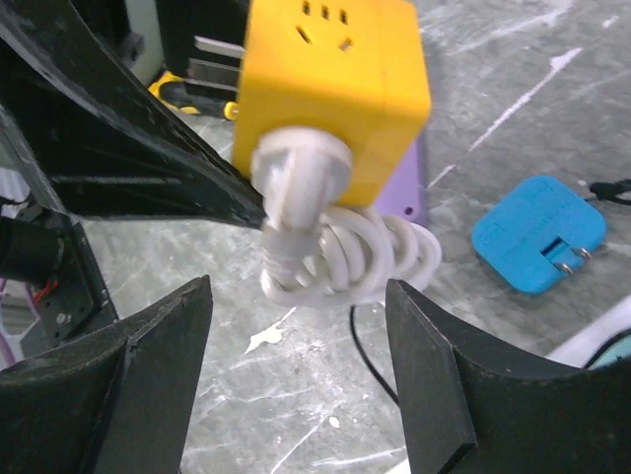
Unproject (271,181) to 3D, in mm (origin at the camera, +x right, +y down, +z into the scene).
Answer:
(-14, -18, 136)

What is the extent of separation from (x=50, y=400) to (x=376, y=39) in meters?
0.128

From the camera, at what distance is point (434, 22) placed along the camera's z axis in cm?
34.7

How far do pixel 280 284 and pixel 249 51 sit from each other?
8.3 centimetres

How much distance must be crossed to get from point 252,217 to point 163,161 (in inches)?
1.50

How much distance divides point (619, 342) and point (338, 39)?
20.4 centimetres

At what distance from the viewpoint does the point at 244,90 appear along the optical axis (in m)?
0.123

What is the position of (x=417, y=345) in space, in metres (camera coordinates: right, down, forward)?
(0.024, 0.026, 0.101)

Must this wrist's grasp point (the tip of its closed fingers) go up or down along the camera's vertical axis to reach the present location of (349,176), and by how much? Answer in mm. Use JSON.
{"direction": "up", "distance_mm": 38}

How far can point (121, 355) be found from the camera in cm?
8.2

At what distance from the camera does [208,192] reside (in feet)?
0.513

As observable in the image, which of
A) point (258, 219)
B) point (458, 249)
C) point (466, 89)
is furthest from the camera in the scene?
point (466, 89)

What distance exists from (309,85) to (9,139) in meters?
0.090

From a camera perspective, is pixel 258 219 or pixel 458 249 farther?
pixel 458 249

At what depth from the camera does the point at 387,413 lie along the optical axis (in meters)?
0.283

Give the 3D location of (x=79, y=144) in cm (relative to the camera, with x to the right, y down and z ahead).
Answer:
(-7.9, -3.1, 14.3)

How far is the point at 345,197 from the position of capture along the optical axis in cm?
15.9

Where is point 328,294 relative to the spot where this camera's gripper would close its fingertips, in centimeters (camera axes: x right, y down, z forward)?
(1.1, 0.5, 2.5)

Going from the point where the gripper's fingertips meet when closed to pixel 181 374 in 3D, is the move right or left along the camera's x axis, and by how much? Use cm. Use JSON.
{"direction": "left", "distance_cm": 3.1}

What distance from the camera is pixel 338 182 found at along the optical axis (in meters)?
0.137

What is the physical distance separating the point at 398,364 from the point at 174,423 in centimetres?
6.4

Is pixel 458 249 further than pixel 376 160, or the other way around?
pixel 458 249

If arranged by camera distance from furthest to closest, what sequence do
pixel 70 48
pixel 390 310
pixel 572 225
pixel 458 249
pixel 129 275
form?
1. pixel 129 275
2. pixel 458 249
3. pixel 572 225
4. pixel 390 310
5. pixel 70 48

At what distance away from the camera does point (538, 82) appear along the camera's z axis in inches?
11.69

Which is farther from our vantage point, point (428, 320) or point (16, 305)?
point (16, 305)

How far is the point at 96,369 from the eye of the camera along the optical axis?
2.87 inches

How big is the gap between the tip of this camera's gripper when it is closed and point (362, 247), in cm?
3.4
